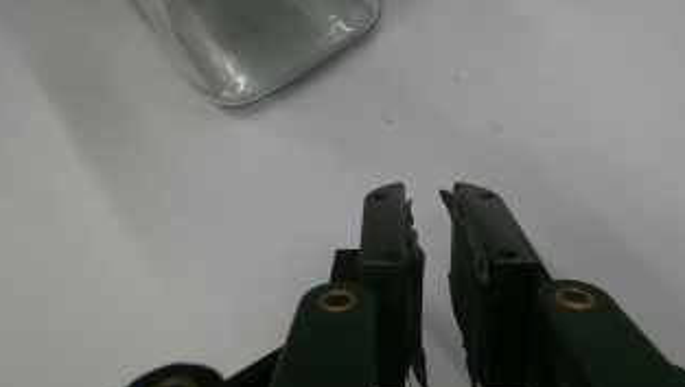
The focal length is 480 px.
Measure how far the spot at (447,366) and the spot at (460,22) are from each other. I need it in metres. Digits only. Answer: 0.116
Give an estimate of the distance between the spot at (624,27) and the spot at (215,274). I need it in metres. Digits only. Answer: 0.157
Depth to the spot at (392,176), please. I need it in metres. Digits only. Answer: 0.144
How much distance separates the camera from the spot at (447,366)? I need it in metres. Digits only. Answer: 0.120
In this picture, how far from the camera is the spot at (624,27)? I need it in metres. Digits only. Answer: 0.155
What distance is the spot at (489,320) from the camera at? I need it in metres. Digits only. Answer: 0.071
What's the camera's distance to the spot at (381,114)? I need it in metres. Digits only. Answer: 0.154
